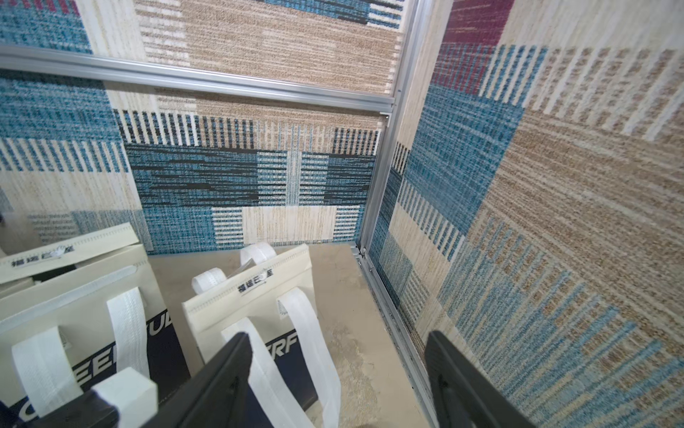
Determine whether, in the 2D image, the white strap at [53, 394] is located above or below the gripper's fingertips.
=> Below.
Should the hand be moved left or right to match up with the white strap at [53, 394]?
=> Left.
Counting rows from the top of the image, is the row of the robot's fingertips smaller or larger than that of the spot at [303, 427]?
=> Smaller.
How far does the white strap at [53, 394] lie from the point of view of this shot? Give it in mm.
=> Around 207 mm.
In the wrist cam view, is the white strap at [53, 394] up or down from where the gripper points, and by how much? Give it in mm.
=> Down by 136 mm.
